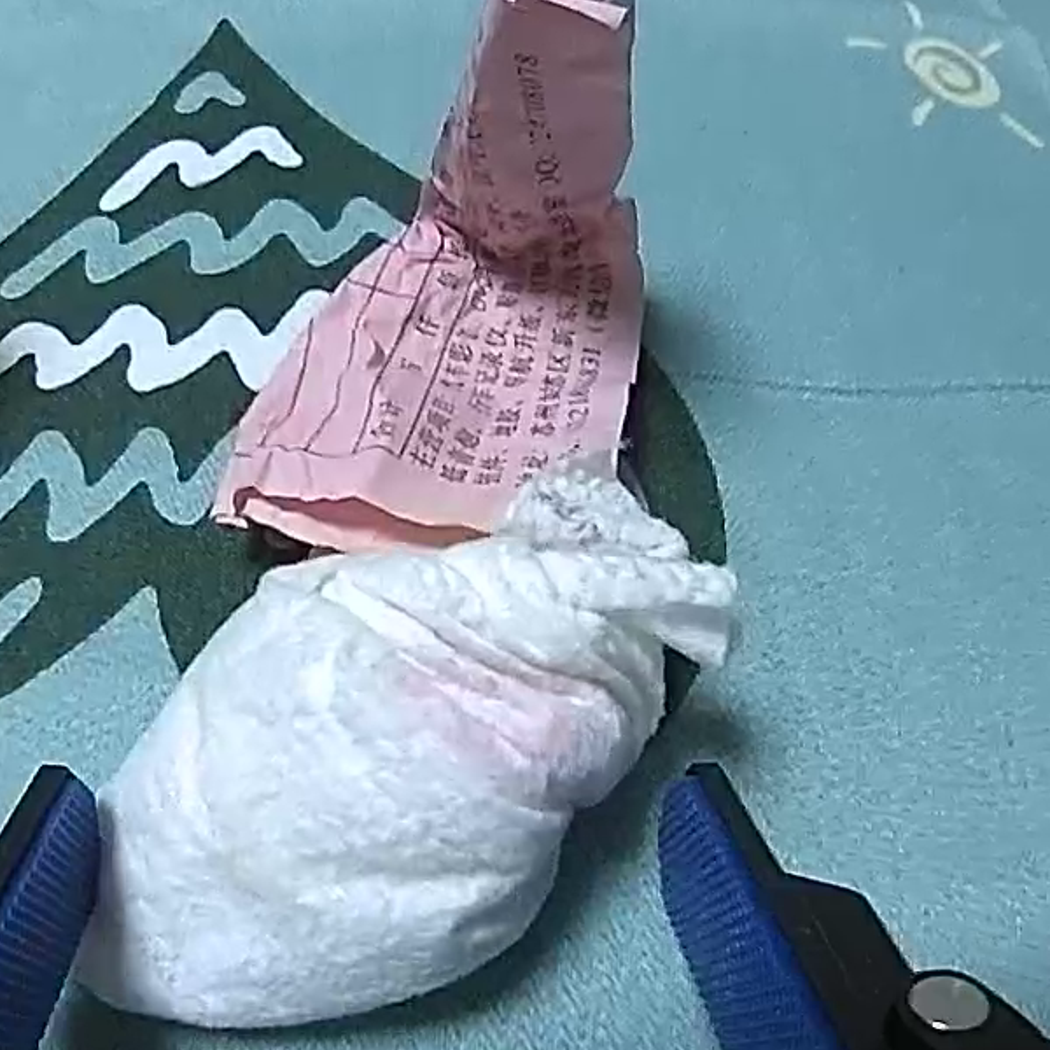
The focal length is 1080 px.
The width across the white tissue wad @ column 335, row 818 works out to 4.3 centimeters.
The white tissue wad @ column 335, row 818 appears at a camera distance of 10.1 centimeters.
